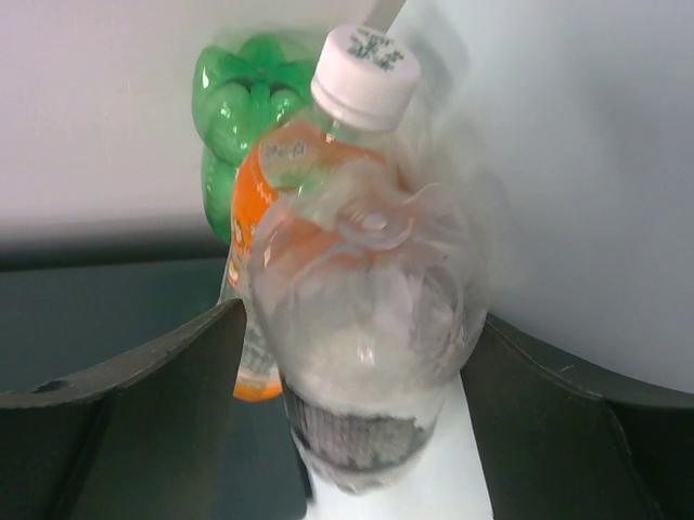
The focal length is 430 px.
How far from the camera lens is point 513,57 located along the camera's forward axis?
0.12 meters

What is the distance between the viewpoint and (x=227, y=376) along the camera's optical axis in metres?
0.14

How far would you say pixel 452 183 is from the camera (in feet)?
0.48

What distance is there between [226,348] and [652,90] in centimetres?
13.2

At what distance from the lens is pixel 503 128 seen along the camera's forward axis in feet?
0.41

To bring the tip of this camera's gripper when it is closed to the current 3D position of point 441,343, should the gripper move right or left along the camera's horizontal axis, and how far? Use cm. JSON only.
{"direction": "right", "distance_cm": 2.3}

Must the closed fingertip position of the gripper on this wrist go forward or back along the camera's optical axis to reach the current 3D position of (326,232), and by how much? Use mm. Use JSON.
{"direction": "back", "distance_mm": 41}

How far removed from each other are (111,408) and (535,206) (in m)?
0.11

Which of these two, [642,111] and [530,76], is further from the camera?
[530,76]

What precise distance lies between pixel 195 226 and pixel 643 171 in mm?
312

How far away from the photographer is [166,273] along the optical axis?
319mm

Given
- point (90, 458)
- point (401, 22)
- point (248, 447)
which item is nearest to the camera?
point (90, 458)

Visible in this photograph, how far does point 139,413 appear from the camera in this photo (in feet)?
0.27

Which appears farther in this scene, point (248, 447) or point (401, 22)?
point (248, 447)

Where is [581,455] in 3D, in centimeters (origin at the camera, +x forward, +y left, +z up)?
(7.0, -3.8, -3.2)

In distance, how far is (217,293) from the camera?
332 mm

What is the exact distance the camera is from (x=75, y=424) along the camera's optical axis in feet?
0.21

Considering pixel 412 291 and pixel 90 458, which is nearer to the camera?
pixel 90 458

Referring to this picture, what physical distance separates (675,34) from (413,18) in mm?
91

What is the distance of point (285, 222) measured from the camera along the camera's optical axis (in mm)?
115

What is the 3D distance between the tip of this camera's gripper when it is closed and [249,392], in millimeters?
120

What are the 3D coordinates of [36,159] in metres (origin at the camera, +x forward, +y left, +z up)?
(0.230, 0.173, 0.056)

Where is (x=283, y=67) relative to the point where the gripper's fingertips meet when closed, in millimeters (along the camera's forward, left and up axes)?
(39, 29, 104)

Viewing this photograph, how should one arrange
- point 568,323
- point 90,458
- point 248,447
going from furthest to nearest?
point 248,447, point 568,323, point 90,458

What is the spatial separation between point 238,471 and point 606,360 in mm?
262

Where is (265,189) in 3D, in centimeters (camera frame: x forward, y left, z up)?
(13.7, 2.8, 2.4)

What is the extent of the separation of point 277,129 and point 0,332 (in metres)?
0.24
